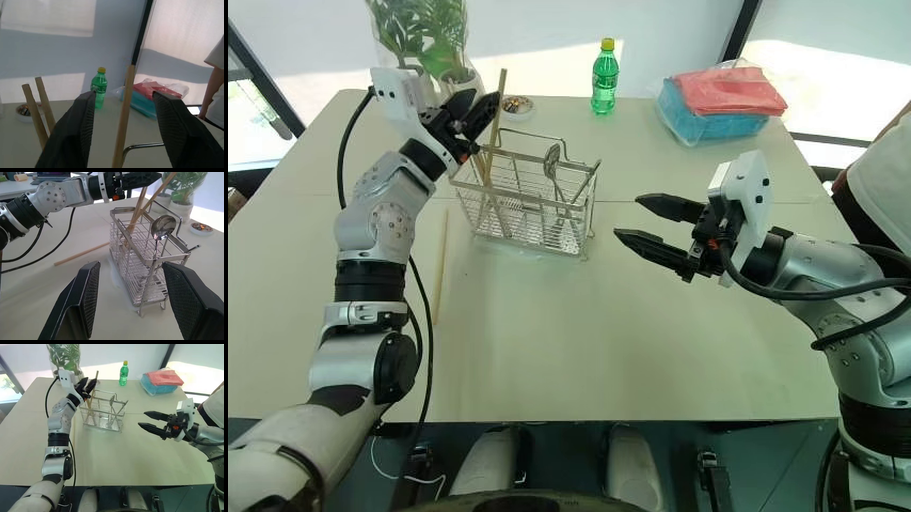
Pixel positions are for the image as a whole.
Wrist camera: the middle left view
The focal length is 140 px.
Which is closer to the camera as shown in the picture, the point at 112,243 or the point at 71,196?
the point at 71,196

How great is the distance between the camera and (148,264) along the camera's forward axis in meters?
0.210

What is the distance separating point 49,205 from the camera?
26.6cm

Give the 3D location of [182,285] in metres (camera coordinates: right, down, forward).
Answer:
(0.038, 0.016, 0.072)

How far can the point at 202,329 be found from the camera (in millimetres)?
60

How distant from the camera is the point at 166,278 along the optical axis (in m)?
0.095

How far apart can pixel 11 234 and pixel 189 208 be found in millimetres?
663

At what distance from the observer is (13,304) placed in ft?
0.954

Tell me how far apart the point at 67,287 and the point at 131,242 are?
7.30 inches

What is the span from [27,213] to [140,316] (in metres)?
0.296

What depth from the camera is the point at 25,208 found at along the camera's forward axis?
0.828ft

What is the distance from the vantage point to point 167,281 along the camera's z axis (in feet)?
0.303

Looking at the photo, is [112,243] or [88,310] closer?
[88,310]

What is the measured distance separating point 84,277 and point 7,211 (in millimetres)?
261

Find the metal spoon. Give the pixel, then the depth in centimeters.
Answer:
(161, 229), 24.3 centimeters

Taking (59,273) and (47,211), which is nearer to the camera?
(47,211)

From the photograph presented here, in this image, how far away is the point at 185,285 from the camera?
70 mm

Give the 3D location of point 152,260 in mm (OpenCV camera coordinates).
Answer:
(64, 7, 207)
